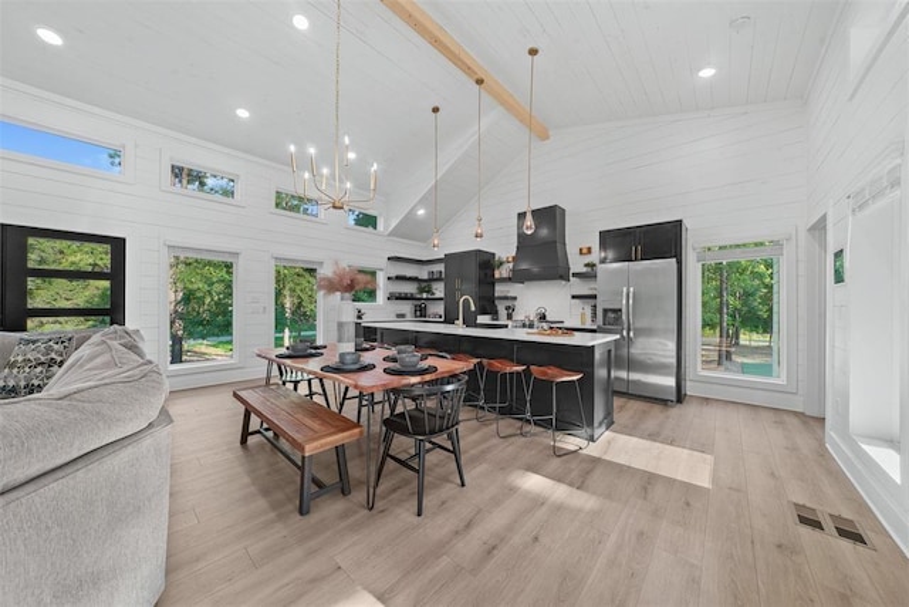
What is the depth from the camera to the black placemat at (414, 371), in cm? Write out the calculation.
Opposite edges: (383, 371), (437, 370)
Real size across the view ≈ 35.3 cm
Apparent size = √((437 - 383)² + (371 - 370)²) = 54 px
Focal length ≈ 350 px
Depth = focal length · real size / apparent size = 350 · 35.3 / 54 = 228.8 cm
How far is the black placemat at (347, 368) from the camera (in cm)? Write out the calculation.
Opposite edges: (320, 368), (375, 367)
Real size across the view ≈ 36.2 cm
Apparent size = √((375 - 320)² + (368 - 367)²) = 55 px
Depth = focal length · real size / apparent size = 350 · 36.2 / 55 = 230.4 cm
